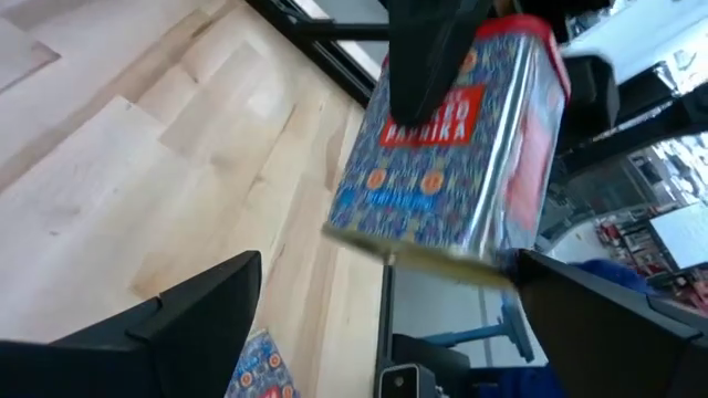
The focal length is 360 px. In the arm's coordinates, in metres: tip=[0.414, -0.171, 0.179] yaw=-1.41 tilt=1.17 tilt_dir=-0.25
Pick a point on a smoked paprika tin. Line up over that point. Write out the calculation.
Smoked paprika tin: pixel (440, 191)
Where the gripper would land: (390, 265)
Offset right in the image ≈ -0.004 m
Offset up in the image ≈ 0.013 m
Image right, in the arm's axes = (cos(yaw), sin(yaw)) = (cos(-1.41), sin(-1.41)) = (0.160, -0.987)
Image up, in the arm's axes = (-sin(yaw), cos(yaw)) = (0.987, 0.160)
Move = offset right × image right + offset up × image up = -0.004 × (0.160, -0.987) + 0.013 × (0.987, 0.160) = (0.012, 0.006) m
Goal = tip + move = (0.414, -0.171) + (0.012, 0.006) = (0.426, -0.165) m
Distance to move = √(0.012² + 0.006²) = 0.013 m
Lined up before the move (within 0.02 m)? 0.013 < 0.02, so yes
